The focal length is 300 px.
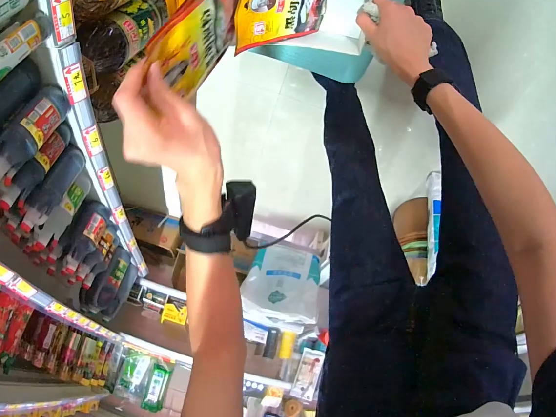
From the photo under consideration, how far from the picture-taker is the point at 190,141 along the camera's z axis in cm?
23.9

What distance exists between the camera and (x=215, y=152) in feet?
0.871

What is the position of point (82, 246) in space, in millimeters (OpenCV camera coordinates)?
(-569, 99, 735)

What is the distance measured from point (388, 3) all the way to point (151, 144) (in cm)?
33.6

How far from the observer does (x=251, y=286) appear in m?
1.375

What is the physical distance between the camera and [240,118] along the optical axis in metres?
1.286

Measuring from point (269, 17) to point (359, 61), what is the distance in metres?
0.211

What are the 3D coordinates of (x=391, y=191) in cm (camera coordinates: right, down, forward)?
(50.2, -7.9, 126.6)

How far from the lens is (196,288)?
319 millimetres

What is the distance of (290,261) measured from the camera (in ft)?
4.655

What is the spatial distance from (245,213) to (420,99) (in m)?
0.248

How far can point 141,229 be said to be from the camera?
4.947 ft

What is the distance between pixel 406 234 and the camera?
126.9 centimetres

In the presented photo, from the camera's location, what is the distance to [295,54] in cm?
46.1

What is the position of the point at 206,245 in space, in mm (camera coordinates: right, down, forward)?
(-73, 37, 297)

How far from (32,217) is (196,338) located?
486 mm
